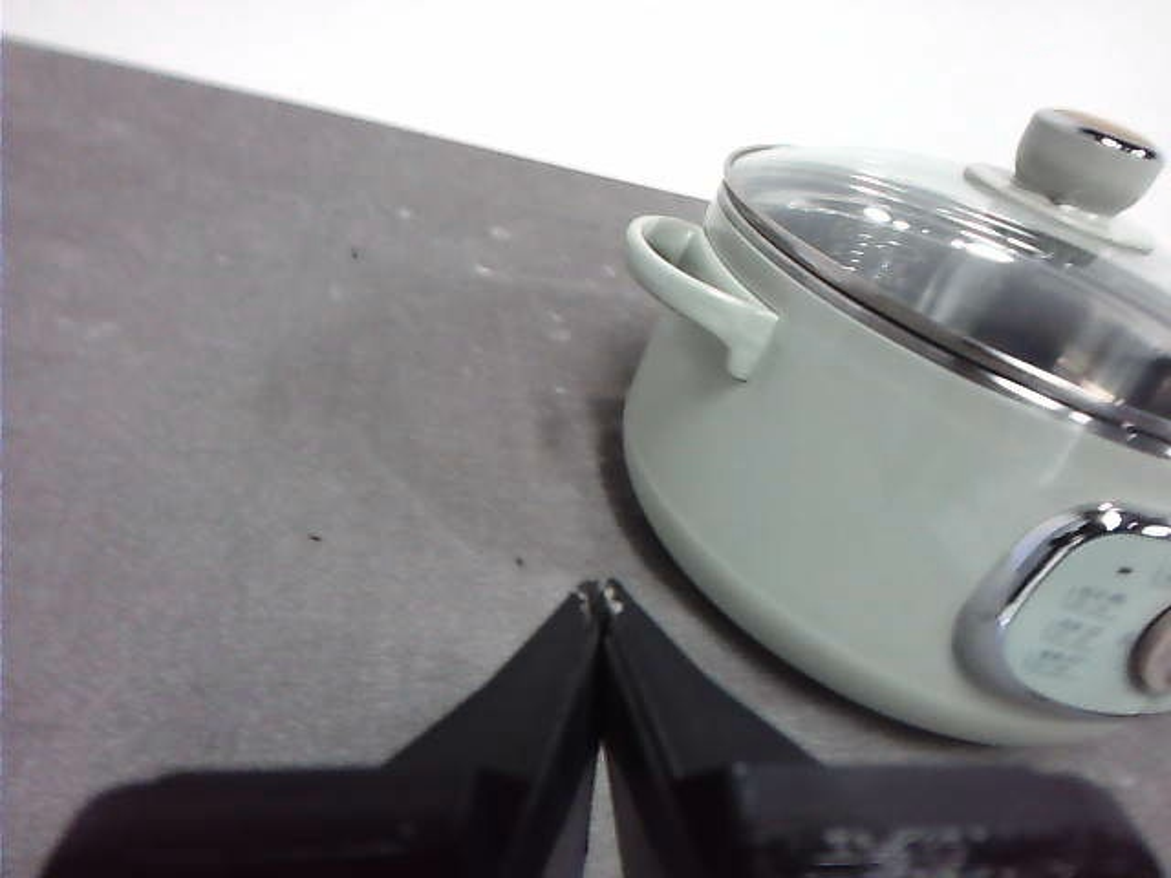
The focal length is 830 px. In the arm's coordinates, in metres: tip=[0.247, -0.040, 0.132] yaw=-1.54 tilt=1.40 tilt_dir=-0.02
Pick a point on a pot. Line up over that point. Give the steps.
Pot: at (860, 531)
Where the gripper would land: below the picture
Offset right in the picture ≈ 0.094 m
Offset up in the picture ≈ 0.103 m
Picture right, in the arm's axes = (cos(yaw), sin(yaw)) = (cos(-1.54), sin(-1.54)) = (0.031, -1.000)
Picture up, in the arm's axes = (-sin(yaw), cos(yaw)) = (1.000, 0.031)
Move = offset right × picture right + offset up × picture up = 0.094 × (0.031, -1.000) + 0.103 × (1.000, 0.031) = (0.106, -0.091) m
Target = tip + move = (0.247, -0.040) + (0.106, -0.091) = (0.353, -0.131) m
Length of the move = √(0.106² + (-0.091)²) = 0.140 m
Already lined up (within 0.02 m)? 0.140 ≥ 0.02, so no
